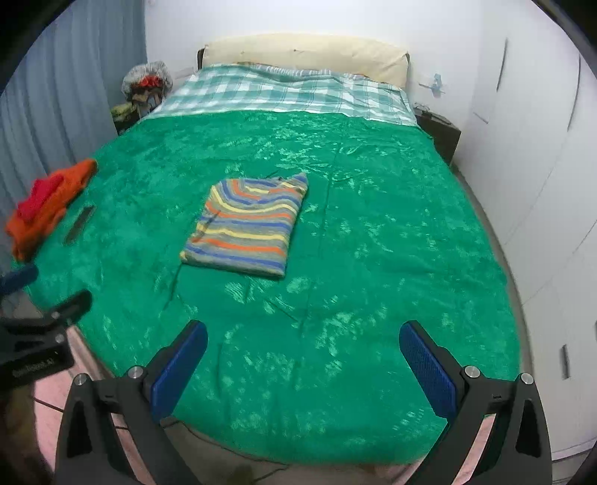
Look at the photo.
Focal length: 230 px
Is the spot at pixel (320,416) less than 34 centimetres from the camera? Yes.
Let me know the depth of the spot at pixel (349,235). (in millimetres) Its depth is about 398 millimetres.
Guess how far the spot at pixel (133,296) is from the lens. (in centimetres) I'd estimate 30.1 centimetres.
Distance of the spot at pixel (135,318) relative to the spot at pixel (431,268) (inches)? I'd say 19.1 inches.
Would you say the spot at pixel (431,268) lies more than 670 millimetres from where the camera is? No.
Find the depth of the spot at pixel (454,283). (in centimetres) It's roughly 32.0 centimetres from the lens.
